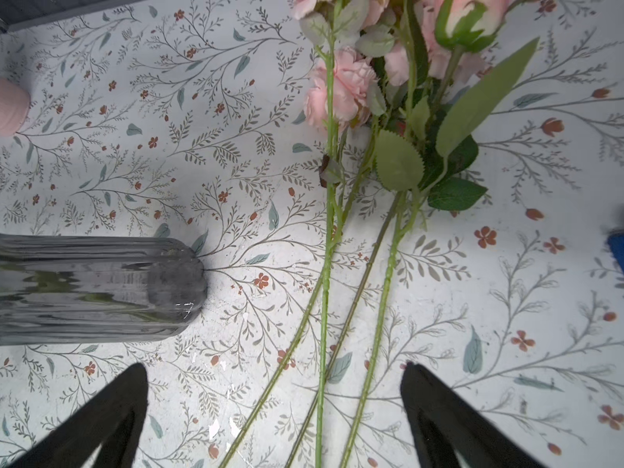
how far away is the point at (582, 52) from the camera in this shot 260 mm
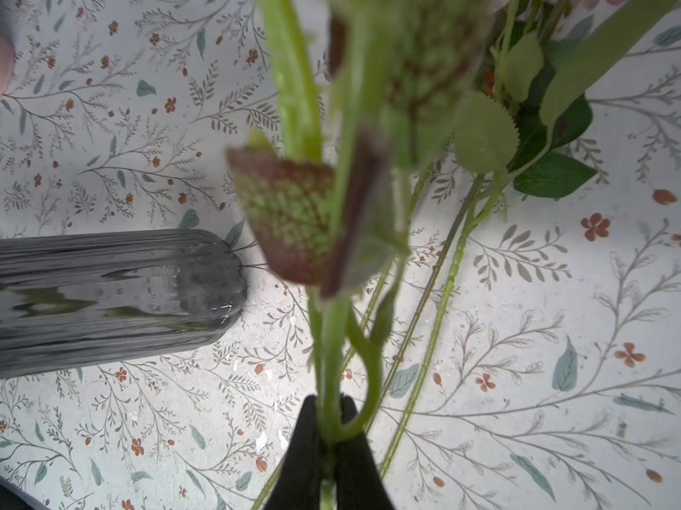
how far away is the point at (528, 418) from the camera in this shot 205 mm
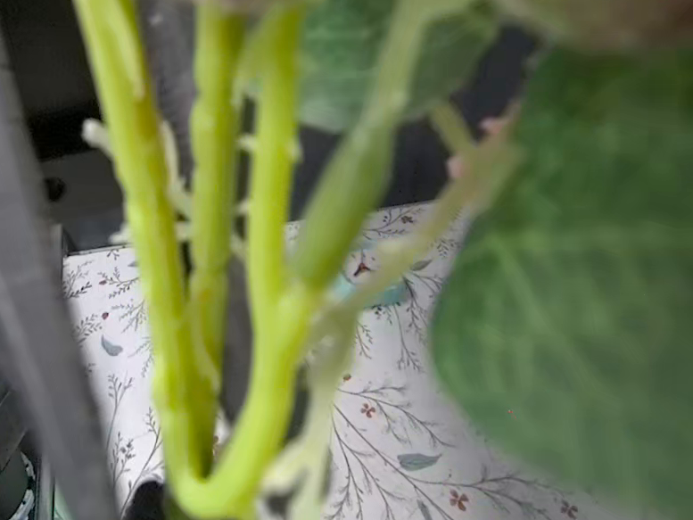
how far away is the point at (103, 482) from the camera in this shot 71 mm
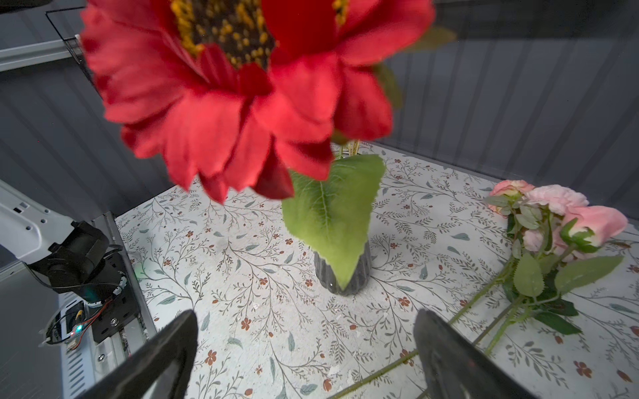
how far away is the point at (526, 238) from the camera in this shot 382 mm
